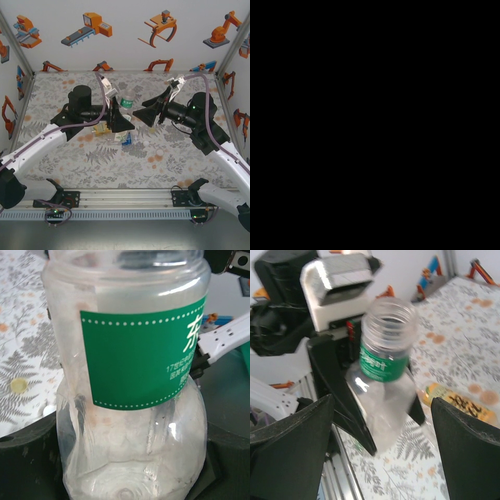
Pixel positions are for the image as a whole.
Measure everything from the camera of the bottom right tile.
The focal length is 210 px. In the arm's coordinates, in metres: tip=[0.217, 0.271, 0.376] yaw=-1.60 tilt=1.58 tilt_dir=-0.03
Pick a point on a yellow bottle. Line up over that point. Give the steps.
Yellow bottle: at (461, 403)
Spot straight below the gripper: (455, 495)
Error right in the picture: about 0.056 m
Error up in the picture: about 0.163 m
Picture right, in the arm's axes = (cos(yaw), sin(yaw)) = (cos(-1.60), sin(-1.60)) = (-0.029, -1.000)
Picture up, in the arm's axes = (-sin(yaw), cos(yaw)) = (1.000, -0.029)
Move = error right * picture right + error up * picture up = 0.056 * (-0.029, -1.000) + 0.163 * (1.000, -0.029) = (0.161, -0.061) m
New position = tip + move = (0.217, 0.271) + (0.161, -0.061) = (0.378, 0.210) m
Distance to move = sqrt(0.161^2 + (-0.061)^2) = 0.172 m
Lined up already (within 0.02 m)? 0.172 >= 0.02, so no
